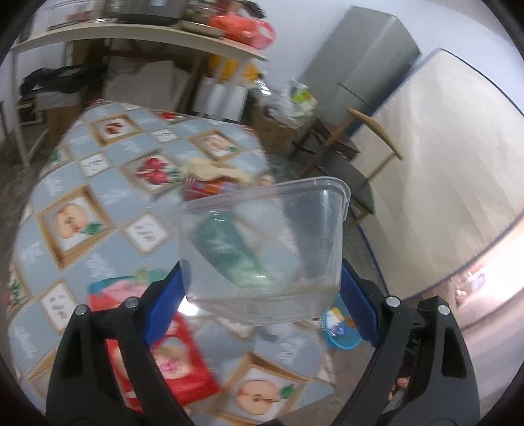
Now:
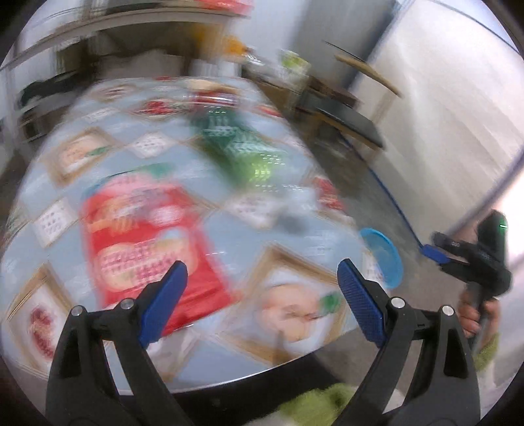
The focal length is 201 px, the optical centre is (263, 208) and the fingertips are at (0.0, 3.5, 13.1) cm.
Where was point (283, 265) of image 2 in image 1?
[256, 367]
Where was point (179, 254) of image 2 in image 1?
[176, 360]
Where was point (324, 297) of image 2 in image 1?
[282, 389]
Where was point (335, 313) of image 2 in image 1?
[288, 398]
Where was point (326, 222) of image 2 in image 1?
[296, 330]
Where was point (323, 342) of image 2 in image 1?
[276, 415]
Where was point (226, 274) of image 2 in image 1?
[213, 374]
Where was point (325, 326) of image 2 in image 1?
[280, 406]
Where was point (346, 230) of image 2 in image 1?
[312, 334]
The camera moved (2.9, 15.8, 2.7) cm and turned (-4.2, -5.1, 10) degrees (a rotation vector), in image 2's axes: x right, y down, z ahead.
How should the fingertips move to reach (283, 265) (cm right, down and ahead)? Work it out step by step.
In image 1: (256, 367)
Lens distortion: too large to triangulate
Depth: about 22.8 cm
Right of the camera: about 2.4 cm
Down from the camera: about 6.6 cm
From the fingertips = (right, down, depth) - fingertips = (2.4, 6.6, 22.8) - (0.0, 3.5, 13.1) = (2.4, 3.1, 9.7) cm
If I closed now, would that point be between the fingertips? no
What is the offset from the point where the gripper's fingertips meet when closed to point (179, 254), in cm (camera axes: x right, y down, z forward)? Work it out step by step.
In image 1: (176, 360)
Lens distortion: too large to triangulate
Depth: about 19.7 cm
Right of the camera: about -8.9 cm
Down from the camera: about 4.9 cm
From the fingertips = (right, down, depth) - fingertips = (-8.9, 4.9, 19.7) - (0.0, 3.5, 13.1) = (-8.9, 1.4, 6.6) cm
If I closed now, would that point be between the fingertips? no
